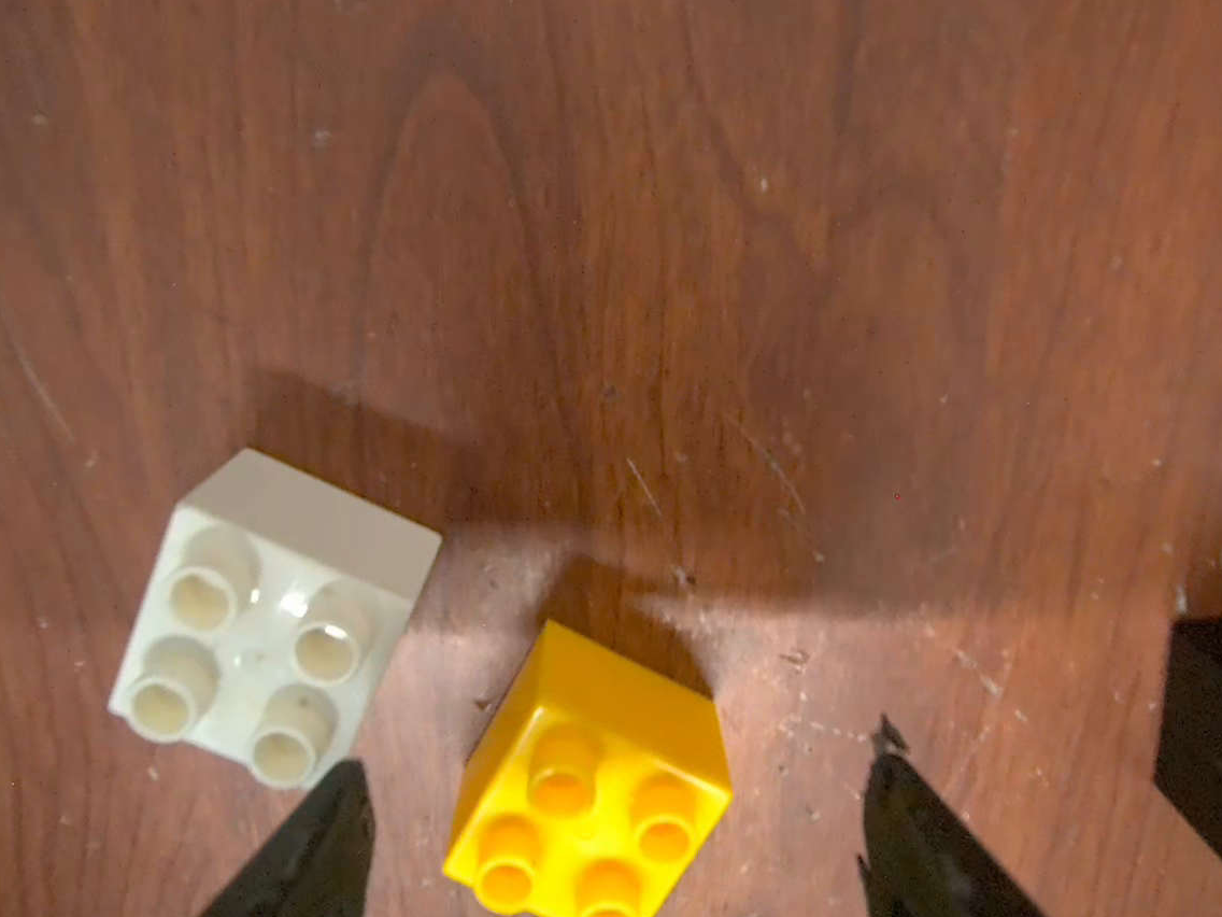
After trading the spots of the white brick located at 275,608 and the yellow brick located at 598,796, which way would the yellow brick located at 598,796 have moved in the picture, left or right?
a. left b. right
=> a
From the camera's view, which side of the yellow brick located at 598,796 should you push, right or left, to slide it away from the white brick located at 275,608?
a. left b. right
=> a
